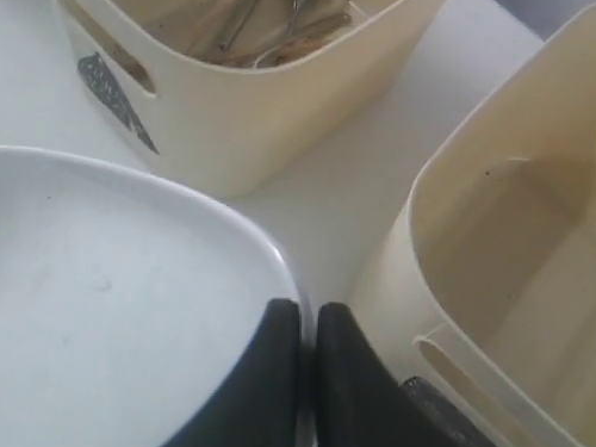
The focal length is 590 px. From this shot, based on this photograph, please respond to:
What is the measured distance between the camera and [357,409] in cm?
8.6

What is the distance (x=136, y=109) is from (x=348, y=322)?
0.273m

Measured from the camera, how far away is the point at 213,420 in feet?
0.276

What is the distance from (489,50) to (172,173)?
0.326 meters

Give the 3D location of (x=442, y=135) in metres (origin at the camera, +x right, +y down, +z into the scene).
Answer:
(0.120, -0.073, 0.481)

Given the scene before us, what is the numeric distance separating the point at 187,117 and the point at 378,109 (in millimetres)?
216

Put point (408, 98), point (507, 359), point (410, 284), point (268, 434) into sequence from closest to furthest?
point (268, 434) < point (410, 284) < point (507, 359) < point (408, 98)

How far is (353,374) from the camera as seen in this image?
96 mm

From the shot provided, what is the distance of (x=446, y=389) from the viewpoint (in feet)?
0.891

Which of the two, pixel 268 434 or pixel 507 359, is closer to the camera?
pixel 268 434

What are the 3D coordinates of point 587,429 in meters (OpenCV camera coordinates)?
(0.184, 0.131, 0.374)

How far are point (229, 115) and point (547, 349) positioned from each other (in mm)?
268

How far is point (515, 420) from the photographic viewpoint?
245mm

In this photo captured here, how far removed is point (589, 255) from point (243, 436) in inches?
16.87

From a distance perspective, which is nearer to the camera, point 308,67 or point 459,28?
point 308,67

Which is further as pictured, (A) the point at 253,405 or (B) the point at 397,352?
(B) the point at 397,352

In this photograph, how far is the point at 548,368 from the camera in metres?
0.392

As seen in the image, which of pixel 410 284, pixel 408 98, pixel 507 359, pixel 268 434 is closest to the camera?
pixel 268 434

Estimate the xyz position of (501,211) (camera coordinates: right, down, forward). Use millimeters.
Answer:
(157, -9, 448)

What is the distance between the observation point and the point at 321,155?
44.9 centimetres

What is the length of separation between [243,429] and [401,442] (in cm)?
2.1

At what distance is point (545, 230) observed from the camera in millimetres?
446

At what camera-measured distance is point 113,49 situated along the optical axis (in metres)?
0.340
